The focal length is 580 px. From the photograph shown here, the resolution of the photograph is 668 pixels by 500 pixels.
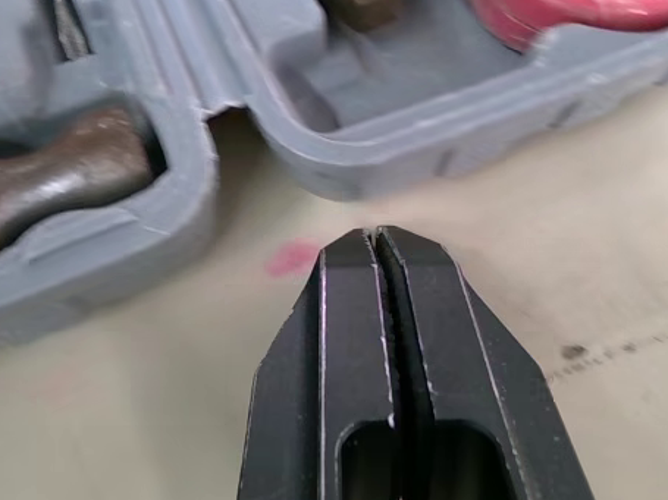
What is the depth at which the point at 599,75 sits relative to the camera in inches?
3.73

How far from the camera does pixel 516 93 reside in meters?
0.095

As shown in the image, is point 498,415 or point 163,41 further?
point 163,41

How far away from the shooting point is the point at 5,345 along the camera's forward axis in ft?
0.300

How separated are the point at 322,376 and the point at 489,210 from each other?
5.4 centimetres

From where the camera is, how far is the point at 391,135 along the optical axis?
9.1 cm

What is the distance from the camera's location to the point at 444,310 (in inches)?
2.85

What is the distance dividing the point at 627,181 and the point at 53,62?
4.31 inches

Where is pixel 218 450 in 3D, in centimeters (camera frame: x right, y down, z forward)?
(-1.8, 3.0, 8.8)

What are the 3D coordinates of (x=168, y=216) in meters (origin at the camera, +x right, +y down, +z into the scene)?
(-0.025, -0.005, 0.084)

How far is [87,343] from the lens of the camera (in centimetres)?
9.4

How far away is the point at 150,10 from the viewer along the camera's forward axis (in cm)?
10.0

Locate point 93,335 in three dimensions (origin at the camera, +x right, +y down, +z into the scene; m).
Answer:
(-0.040, 0.014, 0.094)

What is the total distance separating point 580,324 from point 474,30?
2.38 inches

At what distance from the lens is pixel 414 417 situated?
0.062 m

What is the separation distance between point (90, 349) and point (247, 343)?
2.6cm

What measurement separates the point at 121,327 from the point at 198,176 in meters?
0.030

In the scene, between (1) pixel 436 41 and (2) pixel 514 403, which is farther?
(1) pixel 436 41

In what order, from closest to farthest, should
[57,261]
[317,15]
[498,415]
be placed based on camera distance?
[498,415]
[57,261]
[317,15]

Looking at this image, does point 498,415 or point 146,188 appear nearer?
point 498,415

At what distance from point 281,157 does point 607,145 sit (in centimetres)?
6.2

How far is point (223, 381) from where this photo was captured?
92 mm

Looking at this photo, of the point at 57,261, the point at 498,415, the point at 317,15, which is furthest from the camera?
the point at 317,15
